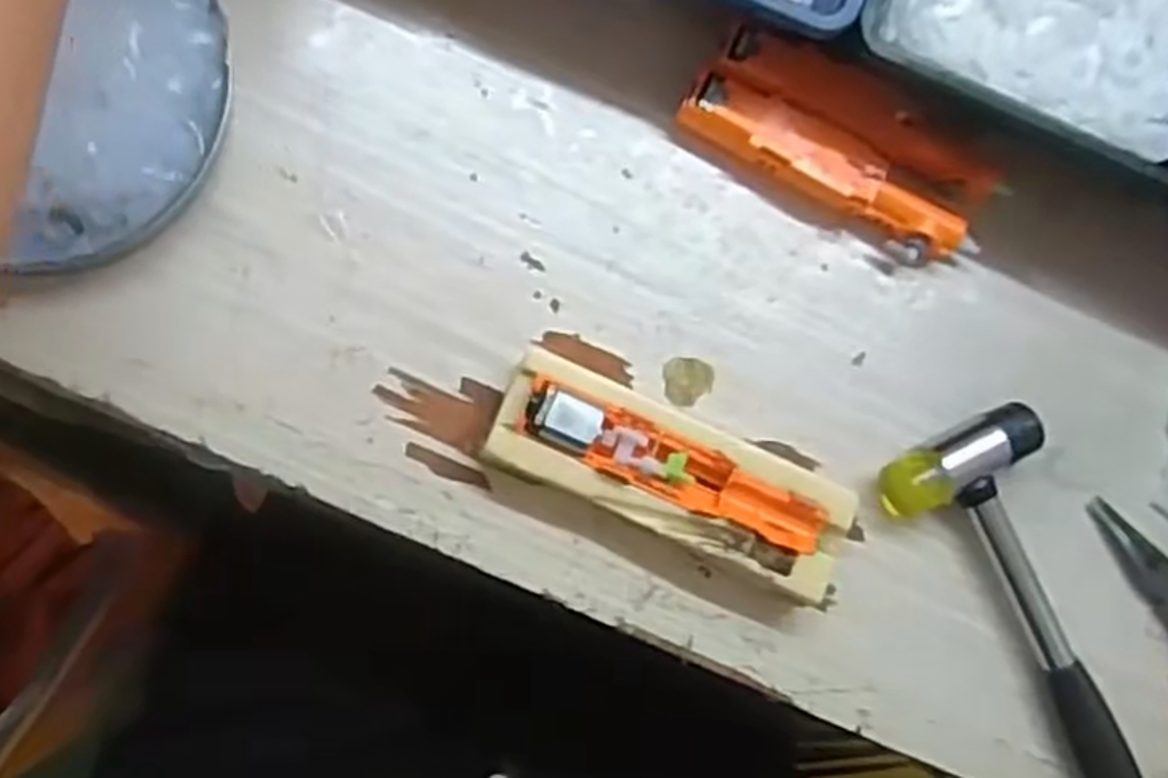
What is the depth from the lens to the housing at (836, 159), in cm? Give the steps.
Opposite edges: (702, 70), (977, 207)
Physical size across the line of sight ≈ 12.1 cm
Apparent size = √((977 - 702)² + (207 - 70)²) = 307 px
Focal length ≈ 1060 px
Depth = focal length · physical size / apparent size = 1060 · 12.1 / 307 = 41.8 cm
